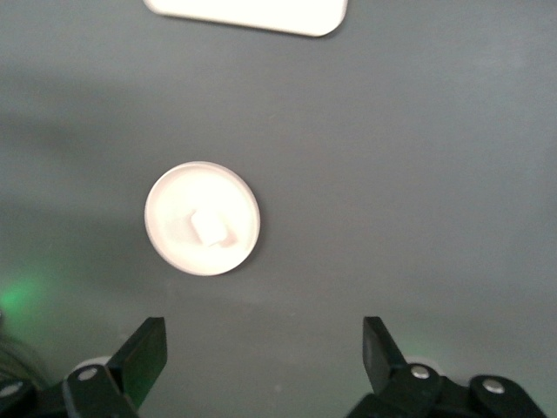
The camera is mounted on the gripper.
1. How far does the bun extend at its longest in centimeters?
7.0
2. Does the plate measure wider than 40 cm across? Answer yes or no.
No.
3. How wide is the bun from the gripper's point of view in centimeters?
4.6
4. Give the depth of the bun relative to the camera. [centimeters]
57.0
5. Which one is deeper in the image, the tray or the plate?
plate
